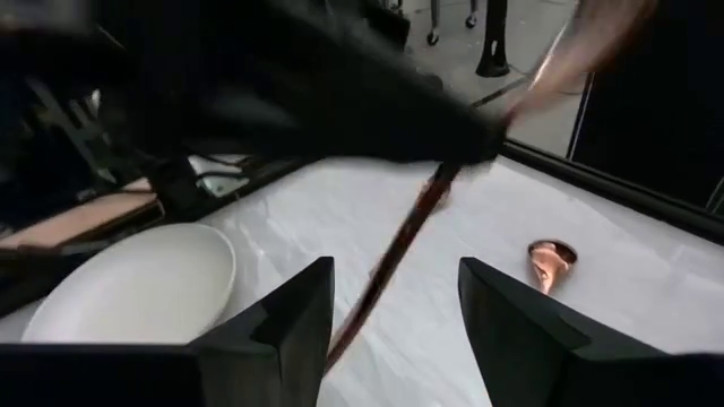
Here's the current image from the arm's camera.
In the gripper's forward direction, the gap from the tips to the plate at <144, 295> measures 22.2 centimetres.
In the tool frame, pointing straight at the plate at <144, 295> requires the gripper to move down.
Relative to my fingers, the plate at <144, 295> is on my left.
